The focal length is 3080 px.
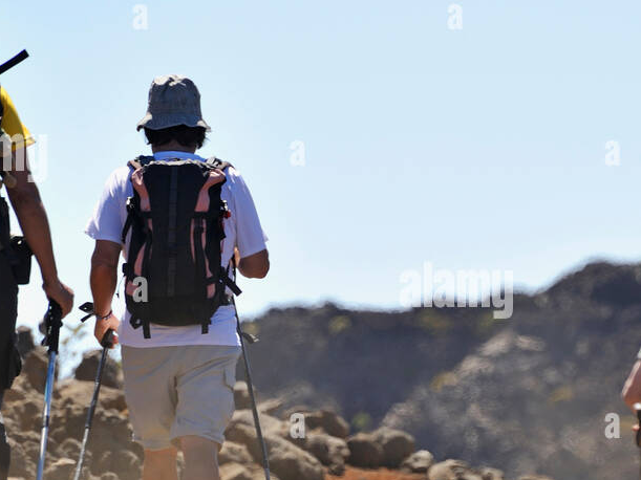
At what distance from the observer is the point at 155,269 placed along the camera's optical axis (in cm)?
1414

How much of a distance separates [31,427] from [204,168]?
40.9ft

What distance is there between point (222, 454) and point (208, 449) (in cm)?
1415

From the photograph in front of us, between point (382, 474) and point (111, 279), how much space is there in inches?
855

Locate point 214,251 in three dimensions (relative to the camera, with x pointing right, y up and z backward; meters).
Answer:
(-0.49, -0.05, -14.23)

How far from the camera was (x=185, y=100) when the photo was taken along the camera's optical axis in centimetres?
1494

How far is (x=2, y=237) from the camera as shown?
12.8m

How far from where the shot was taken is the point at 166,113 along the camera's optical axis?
48.8ft

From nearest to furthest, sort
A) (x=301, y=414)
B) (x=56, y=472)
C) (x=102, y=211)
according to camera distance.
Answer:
(x=102, y=211), (x=56, y=472), (x=301, y=414)

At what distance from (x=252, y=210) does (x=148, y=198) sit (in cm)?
74

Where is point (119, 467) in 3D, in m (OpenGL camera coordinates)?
(-1.76, -2.00, -27.05)

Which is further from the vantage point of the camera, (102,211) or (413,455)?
(413,455)

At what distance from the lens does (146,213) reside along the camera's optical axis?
14.2 metres

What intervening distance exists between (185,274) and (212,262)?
6.3 inches

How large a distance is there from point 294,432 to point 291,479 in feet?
10.7

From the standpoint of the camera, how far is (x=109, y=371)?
101 ft

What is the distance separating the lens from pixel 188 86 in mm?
15020

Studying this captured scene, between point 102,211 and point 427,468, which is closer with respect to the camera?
point 102,211

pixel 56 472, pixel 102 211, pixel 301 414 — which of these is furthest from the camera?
pixel 301 414

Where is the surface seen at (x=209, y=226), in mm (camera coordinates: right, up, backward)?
(-512, 60, -14249)

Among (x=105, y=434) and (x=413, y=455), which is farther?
(x=413, y=455)

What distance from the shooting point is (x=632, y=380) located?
20.1 meters

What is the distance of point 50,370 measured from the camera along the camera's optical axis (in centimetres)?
1483
